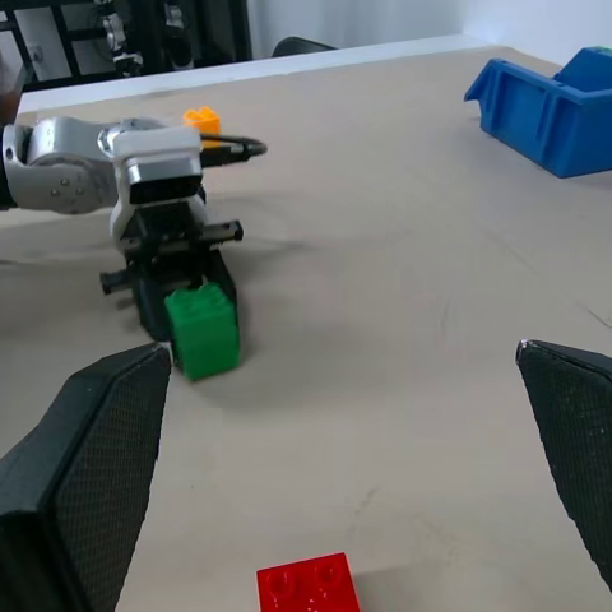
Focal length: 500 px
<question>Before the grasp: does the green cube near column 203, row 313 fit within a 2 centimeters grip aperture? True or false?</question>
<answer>False</answer>
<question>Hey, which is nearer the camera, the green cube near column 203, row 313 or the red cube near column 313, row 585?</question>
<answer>The red cube</answer>
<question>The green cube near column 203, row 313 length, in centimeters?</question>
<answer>5.1 centimeters</answer>
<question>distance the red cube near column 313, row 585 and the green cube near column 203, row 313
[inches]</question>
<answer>6.1 inches</answer>
